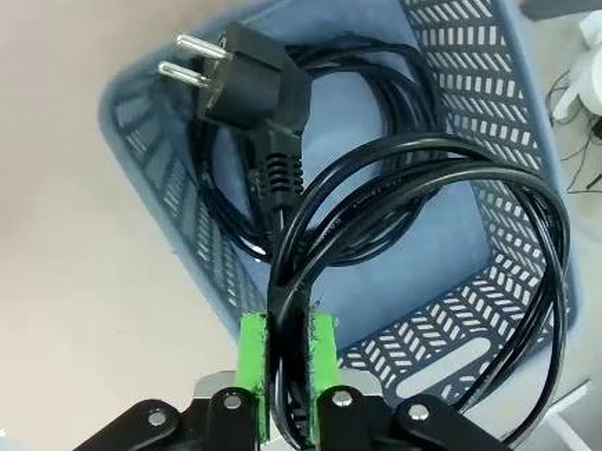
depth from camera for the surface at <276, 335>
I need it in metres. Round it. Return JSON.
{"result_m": 0.15}

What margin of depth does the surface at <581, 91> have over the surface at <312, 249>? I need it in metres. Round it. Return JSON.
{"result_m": 1.20}

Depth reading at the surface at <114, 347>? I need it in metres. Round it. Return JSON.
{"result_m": 0.40}

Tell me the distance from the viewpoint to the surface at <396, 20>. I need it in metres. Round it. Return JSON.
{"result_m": 0.35}

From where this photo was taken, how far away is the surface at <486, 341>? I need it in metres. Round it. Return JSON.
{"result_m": 0.38}

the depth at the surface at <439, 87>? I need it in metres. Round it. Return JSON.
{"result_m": 0.37}

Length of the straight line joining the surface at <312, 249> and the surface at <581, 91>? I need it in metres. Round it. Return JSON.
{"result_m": 1.54}

